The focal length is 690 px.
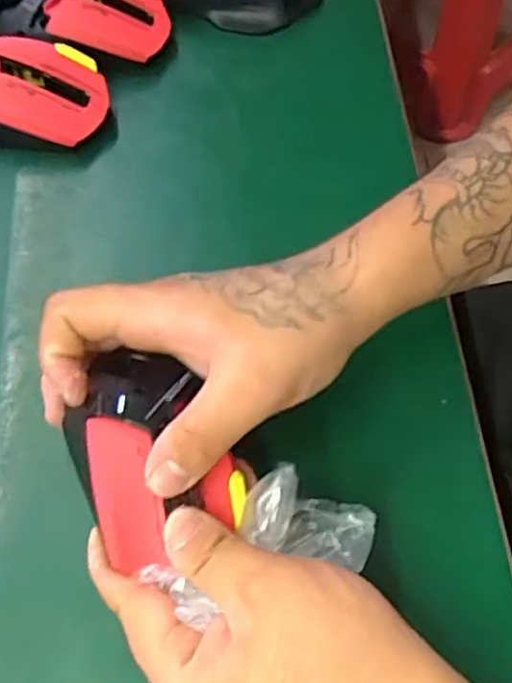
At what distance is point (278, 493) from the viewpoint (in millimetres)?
278

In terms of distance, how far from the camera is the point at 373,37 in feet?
1.657

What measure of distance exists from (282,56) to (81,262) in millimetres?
206

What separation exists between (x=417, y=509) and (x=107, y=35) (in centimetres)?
34.8

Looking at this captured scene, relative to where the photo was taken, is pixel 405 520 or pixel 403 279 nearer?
pixel 403 279

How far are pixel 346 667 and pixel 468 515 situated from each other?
0.167m

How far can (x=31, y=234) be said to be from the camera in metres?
0.404

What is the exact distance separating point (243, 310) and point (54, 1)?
28.8cm

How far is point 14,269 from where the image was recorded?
39.5 cm

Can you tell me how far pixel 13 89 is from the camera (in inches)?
16.28

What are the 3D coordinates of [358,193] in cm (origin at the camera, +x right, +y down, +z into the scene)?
(6.4, -9.2, 44.1)

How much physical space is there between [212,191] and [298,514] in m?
0.219

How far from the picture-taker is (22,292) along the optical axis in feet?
1.273

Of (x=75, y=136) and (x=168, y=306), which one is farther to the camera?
(x=75, y=136)

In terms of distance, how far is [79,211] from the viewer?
414 mm

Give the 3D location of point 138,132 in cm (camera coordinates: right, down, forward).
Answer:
(-7.5, -13.2, 44.7)

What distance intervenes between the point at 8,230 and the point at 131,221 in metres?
0.071

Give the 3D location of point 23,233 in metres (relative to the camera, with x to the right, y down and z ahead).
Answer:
(-0.134, -0.062, 0.405)

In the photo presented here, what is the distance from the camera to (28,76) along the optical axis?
425mm

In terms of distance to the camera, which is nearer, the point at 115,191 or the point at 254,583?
the point at 254,583

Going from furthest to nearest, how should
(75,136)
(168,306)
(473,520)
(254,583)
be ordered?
(75,136) → (473,520) → (168,306) → (254,583)

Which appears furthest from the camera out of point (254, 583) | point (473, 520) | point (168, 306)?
point (473, 520)

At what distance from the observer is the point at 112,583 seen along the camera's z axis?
27.7 cm
